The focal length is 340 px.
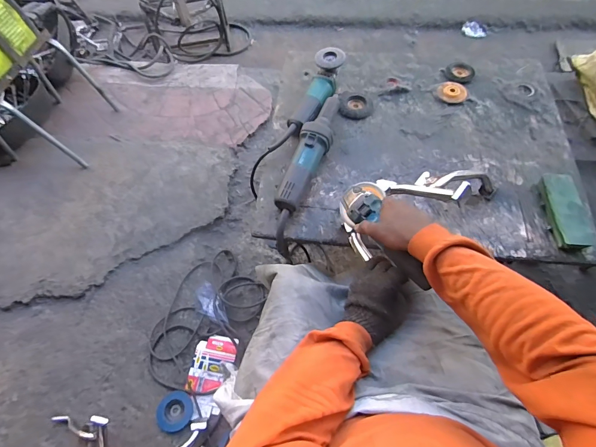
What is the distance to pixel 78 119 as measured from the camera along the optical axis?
1.538 metres

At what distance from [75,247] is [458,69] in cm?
136.1

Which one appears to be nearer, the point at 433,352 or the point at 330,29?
the point at 433,352

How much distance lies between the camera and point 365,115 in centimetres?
92.0

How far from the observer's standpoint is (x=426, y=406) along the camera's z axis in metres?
0.462

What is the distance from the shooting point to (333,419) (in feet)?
1.439

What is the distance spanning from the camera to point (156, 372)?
3.378ft

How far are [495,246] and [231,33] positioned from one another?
1.821m

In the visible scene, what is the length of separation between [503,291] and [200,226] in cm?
100.8

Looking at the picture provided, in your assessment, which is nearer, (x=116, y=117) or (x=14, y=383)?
(x=14, y=383)

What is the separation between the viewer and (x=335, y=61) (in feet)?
2.951

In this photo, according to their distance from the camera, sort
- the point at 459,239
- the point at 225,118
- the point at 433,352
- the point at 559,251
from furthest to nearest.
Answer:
the point at 225,118
the point at 559,251
the point at 433,352
the point at 459,239

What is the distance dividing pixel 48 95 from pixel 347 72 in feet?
4.287

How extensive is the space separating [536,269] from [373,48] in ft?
4.666

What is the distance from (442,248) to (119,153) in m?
1.316

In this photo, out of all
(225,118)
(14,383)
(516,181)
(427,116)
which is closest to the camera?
(516,181)

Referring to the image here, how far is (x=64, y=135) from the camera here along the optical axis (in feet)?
4.880

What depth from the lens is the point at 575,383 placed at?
34.0 cm

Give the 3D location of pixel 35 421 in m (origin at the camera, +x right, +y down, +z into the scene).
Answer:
(-0.793, 0.598, 1.027)

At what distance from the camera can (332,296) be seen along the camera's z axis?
64.5 cm

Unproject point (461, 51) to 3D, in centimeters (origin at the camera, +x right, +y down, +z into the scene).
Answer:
(83.9, -88.2, 174.3)

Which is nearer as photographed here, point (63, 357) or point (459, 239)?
point (459, 239)

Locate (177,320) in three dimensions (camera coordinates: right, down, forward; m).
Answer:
(-0.385, 0.310, 1.085)
